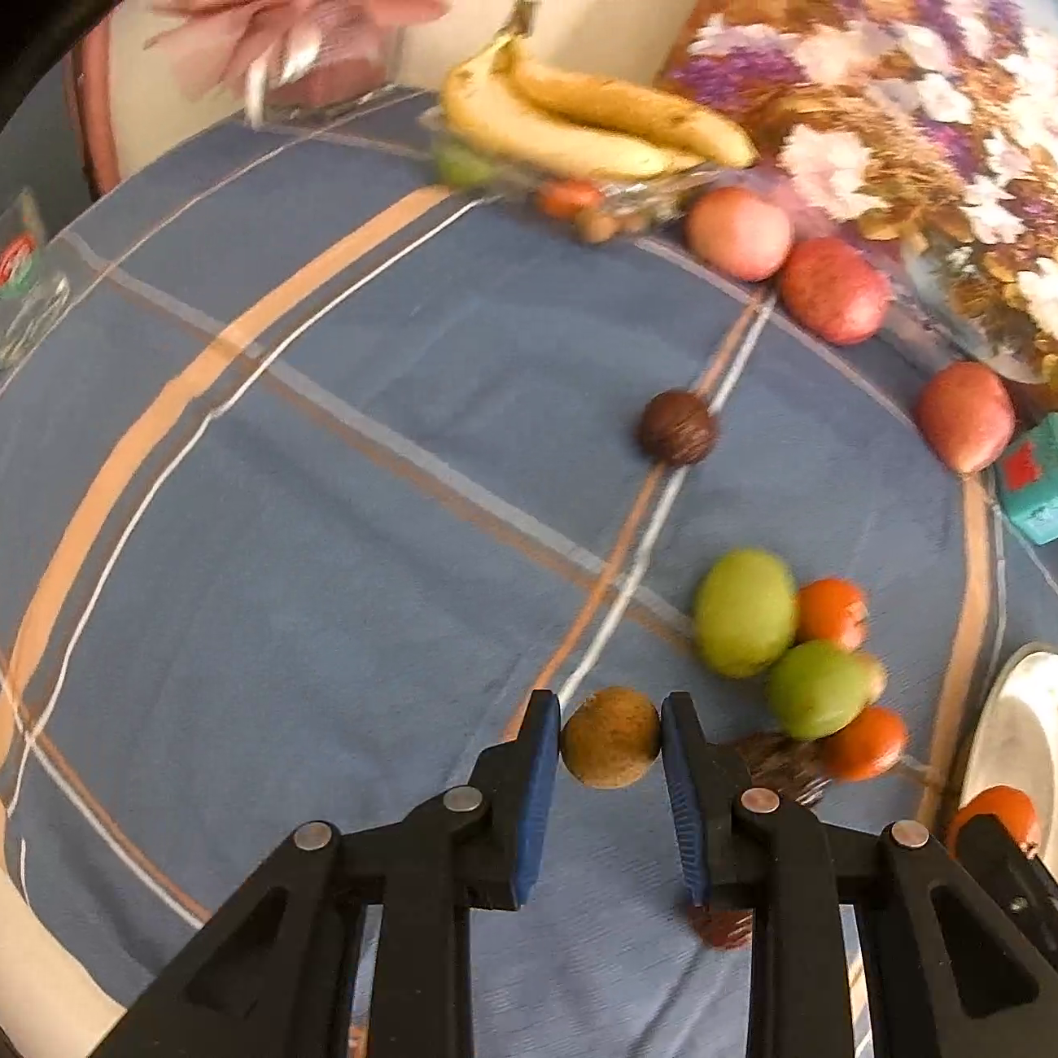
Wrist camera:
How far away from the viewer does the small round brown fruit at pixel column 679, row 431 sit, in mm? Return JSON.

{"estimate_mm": 197}

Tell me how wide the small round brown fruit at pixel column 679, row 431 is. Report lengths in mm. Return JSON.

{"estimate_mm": 33}

